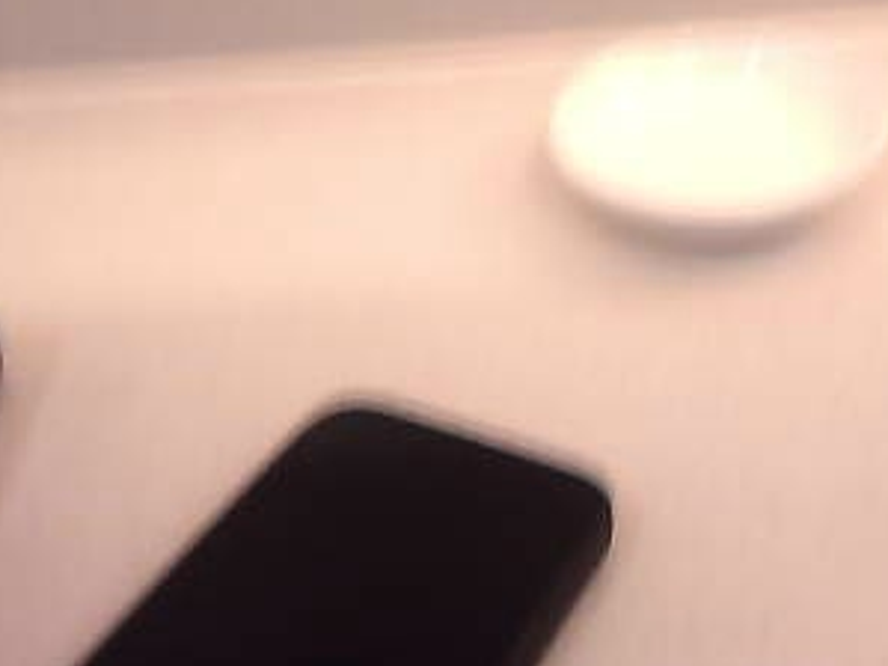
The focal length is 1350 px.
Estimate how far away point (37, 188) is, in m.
0.451
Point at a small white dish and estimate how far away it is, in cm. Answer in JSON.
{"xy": [714, 129], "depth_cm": 44.0}
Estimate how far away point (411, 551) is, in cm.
29.0
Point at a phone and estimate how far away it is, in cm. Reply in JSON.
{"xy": [325, 610], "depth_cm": 27.9}
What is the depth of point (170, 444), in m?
0.342
